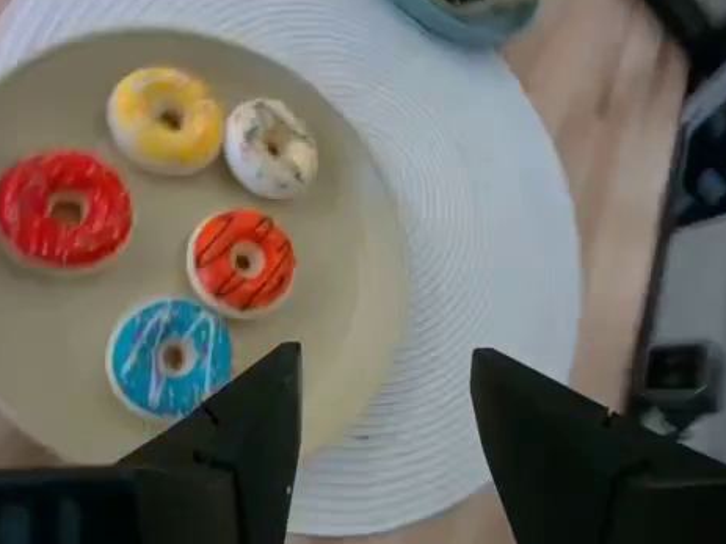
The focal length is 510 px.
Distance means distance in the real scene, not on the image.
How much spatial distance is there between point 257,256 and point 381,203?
8.2 centimetres

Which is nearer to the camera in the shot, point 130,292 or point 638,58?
point 130,292

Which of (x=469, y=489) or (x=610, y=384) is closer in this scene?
(x=469, y=489)

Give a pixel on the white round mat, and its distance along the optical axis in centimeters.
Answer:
(471, 196), 34.6 centimeters

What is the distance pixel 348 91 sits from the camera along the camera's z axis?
0.308 m

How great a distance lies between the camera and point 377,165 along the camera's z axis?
10.92 inches

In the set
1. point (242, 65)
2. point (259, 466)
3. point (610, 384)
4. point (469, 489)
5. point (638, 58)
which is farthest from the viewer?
point (638, 58)

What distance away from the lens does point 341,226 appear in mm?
275

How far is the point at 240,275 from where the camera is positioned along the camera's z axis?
221 mm

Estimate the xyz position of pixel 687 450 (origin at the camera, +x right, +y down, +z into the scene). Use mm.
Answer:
(42, 23, 66)

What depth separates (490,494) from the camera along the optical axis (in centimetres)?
29.7

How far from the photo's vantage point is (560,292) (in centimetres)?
37.5

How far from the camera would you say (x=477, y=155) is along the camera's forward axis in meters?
0.360

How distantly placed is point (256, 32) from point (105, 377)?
19.9 cm

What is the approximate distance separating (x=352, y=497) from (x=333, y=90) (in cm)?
22.5

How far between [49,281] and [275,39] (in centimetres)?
18.0

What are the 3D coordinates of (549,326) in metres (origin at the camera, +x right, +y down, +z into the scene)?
(0.130, 0.039, 0.358)

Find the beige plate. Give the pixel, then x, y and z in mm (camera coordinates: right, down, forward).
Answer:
[14,353], at (-121, 28, 171)

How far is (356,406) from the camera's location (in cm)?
23.5
